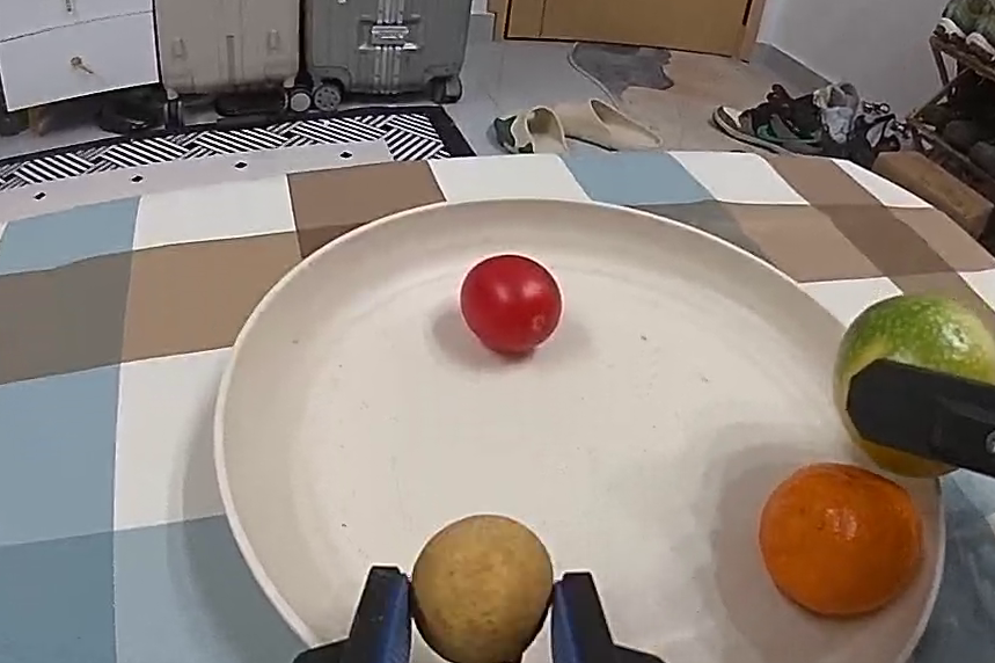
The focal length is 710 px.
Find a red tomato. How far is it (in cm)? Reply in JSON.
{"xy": [511, 304], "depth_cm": 23.6}
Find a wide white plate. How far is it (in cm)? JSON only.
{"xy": [360, 423], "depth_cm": 22.4}
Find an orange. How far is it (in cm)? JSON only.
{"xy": [841, 539], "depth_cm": 17.1}
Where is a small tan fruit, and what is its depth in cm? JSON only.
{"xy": [482, 590], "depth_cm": 11.9}
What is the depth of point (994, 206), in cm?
135.0
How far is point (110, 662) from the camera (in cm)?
16.2
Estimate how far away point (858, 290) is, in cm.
32.9
